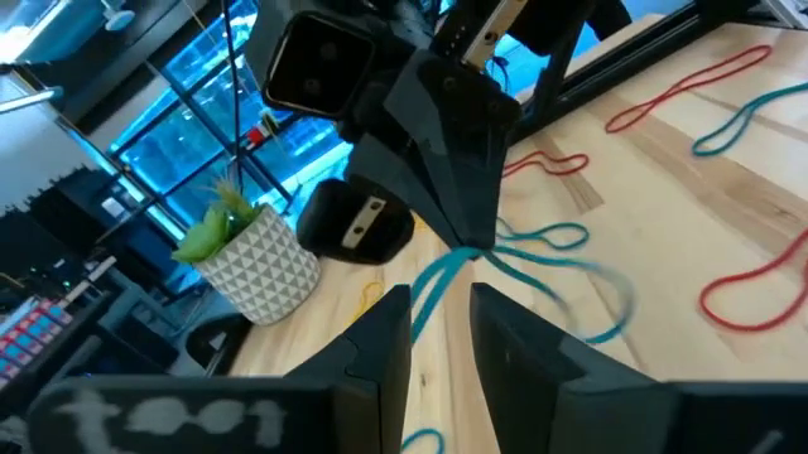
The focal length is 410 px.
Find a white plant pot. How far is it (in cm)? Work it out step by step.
Pixel: (261, 271)
Edges: (234, 238), (294, 308)
Size in pixels = √((294 − 234)² + (308 − 238)²) = 92 px
Actual size ≈ 12.3 cm
Distance from the camera = focal length × actual size / size in pixels = 410 × 12.3 / 92 = 54.8 cm
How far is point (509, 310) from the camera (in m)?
0.087
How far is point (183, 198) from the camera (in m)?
4.133
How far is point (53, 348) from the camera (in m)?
1.567
